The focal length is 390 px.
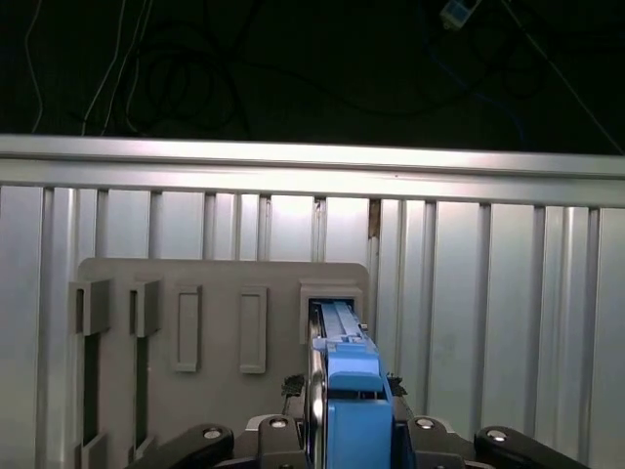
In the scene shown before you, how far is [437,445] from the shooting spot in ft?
0.34

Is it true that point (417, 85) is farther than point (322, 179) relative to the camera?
Yes

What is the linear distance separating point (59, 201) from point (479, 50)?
1159 mm

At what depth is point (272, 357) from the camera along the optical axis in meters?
0.27

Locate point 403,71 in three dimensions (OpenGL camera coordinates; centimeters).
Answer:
(25.9, 47.4, -108.9)

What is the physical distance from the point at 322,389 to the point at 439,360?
17.6 cm

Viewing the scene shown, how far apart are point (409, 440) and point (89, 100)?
132.4 centimetres

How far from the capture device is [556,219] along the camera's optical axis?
278 mm

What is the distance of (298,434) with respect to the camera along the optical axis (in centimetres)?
10.5

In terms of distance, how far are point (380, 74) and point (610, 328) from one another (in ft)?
3.19

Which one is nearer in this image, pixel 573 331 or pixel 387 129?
pixel 573 331

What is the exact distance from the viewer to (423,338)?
0.918 ft

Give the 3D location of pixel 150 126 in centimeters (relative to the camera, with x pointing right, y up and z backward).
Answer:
(-47.4, 33.1, -112.7)

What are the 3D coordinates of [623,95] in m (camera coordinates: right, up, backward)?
(0.885, 0.409, -1.087)

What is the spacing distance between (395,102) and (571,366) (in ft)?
3.11

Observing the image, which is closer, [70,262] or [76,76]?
[70,262]

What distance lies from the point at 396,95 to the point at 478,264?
0.93 meters

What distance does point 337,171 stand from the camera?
0.918ft

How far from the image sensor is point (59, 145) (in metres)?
0.28

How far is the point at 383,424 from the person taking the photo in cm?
12.0

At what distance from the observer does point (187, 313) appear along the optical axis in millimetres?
263
